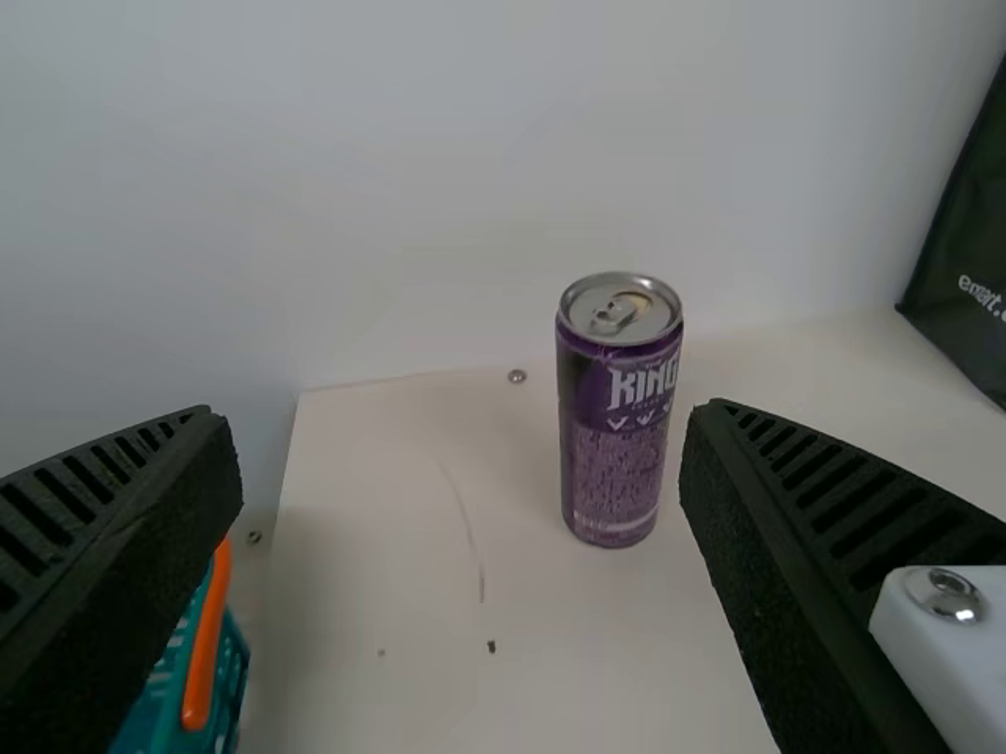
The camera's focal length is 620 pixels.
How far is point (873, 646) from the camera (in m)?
0.065
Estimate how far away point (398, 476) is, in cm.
40.3
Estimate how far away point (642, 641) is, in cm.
31.0
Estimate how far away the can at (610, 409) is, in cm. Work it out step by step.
Physical size ~ 5.2 cm
Edges: (560, 409), (670, 409)
Apparent size = 670 - 560 = 110 px
Depth = focal length * physical size / apparent size = 620 * 5.2 / 110 = 29.3 cm
